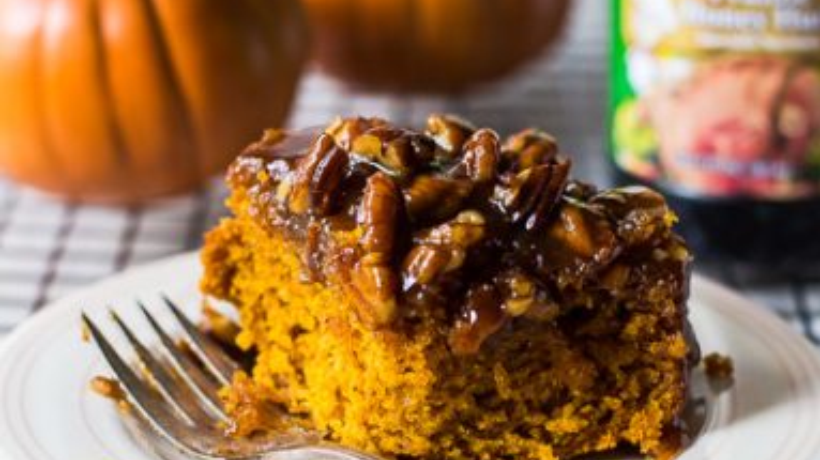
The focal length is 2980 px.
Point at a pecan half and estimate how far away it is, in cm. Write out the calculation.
Position in the image: (442, 249)
Opposite edges: (403, 281), (482, 217)
Size in pixels = √((482 - 403)² + (281 - 217)²) = 102 px
Real size ≈ 1.9 cm
Depth = focal length · real size / size in pixels = 2980 · 1.9 / 102 = 55.5 cm
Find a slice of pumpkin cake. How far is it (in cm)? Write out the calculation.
Position in the image: (454, 296)
Opposite edges: (210, 232), (690, 360)
Size in pixels = √((690 - 210)² + (360 - 232)²) = 497 px
Real size ≈ 9.6 cm
Depth = focal length · real size / size in pixels = 2980 · 9.6 / 497 = 57.6 cm
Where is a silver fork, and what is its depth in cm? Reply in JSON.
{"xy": [290, 443], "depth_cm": 57.1}
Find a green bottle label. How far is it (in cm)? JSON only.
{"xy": [765, 1], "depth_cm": 68.9}
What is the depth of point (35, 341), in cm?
61.4
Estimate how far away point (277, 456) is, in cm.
56.7
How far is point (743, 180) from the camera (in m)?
0.707
